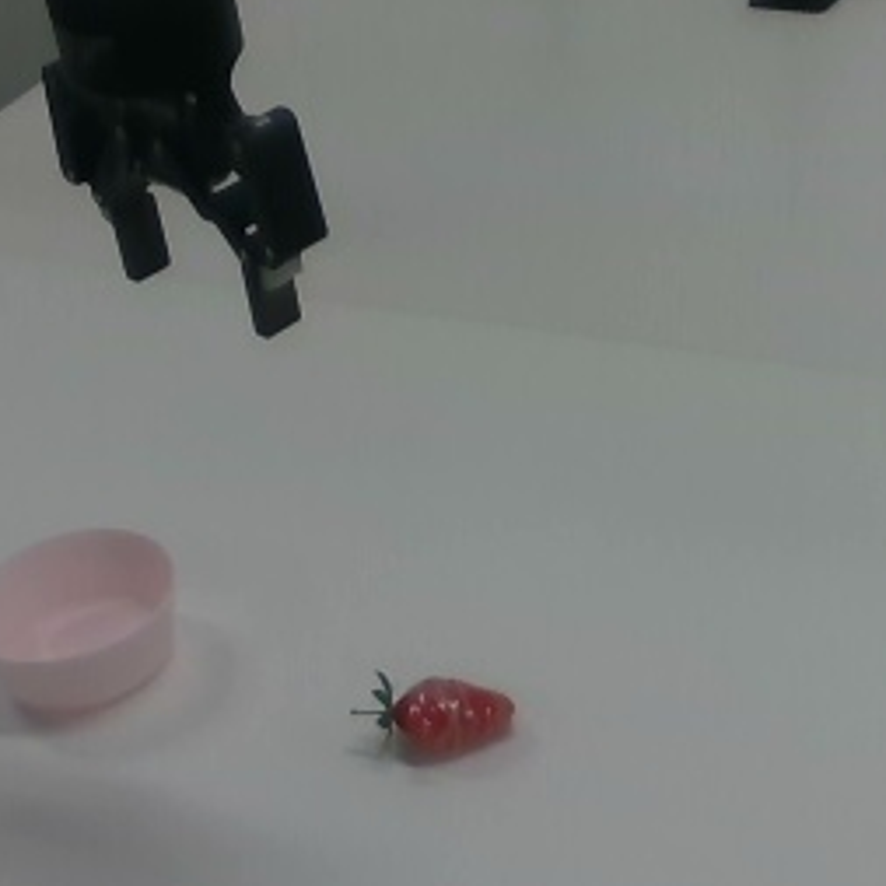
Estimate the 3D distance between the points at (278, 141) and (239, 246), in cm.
5.3
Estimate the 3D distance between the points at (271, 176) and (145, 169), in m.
0.08
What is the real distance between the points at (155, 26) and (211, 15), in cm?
2.6
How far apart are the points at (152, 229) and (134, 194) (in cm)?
2.0
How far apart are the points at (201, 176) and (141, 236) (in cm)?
9.3
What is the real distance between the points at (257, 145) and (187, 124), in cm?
4.0
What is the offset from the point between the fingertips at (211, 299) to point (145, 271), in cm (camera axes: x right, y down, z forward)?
-3.3, -1.4, 2.4
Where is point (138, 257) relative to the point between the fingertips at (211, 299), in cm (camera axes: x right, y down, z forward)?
-3.6, -2.0, 1.8
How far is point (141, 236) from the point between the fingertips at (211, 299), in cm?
4.8
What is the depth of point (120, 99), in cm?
85.5
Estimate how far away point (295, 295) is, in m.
0.91
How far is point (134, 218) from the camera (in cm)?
95.7
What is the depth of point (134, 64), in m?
0.84
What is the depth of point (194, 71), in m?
0.85
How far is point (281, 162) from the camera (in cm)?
86.0
